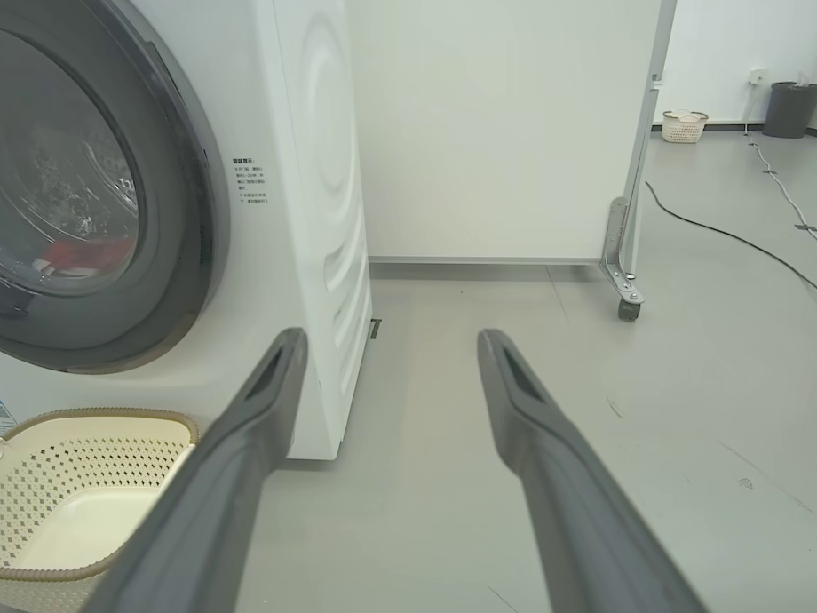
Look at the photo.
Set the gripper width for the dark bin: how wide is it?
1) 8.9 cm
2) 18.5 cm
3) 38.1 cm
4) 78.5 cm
2)
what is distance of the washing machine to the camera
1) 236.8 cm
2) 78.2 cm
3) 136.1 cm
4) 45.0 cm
4)
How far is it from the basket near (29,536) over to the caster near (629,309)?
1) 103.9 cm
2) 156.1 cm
1)
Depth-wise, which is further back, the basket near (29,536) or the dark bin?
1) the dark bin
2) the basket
1)
